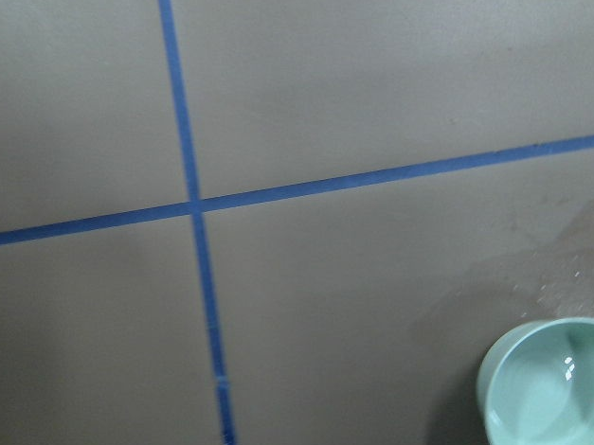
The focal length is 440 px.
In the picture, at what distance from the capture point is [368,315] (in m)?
0.34

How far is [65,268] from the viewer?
33.9 cm

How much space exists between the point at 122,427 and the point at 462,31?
40.1cm

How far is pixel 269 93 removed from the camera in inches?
13.46

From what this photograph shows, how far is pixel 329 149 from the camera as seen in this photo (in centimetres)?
34.0

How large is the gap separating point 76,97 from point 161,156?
8.1cm

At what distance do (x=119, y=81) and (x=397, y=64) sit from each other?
215 millimetres

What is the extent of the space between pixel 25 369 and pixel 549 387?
0.40m

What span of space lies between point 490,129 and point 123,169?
0.28 metres

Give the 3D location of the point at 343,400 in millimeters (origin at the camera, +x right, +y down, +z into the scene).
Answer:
(35, 135, 334)

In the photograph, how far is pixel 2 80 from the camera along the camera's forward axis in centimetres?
34.4

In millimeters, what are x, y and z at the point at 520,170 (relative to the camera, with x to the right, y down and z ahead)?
(171, -40, 339)

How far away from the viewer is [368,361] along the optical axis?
1.099 ft

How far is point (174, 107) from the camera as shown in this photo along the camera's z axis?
0.34m

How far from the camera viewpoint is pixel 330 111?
1.119 ft

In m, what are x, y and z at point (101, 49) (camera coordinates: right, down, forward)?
(-0.152, -0.135, 0.343)

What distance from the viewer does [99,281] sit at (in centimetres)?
33.8

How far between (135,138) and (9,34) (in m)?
0.13
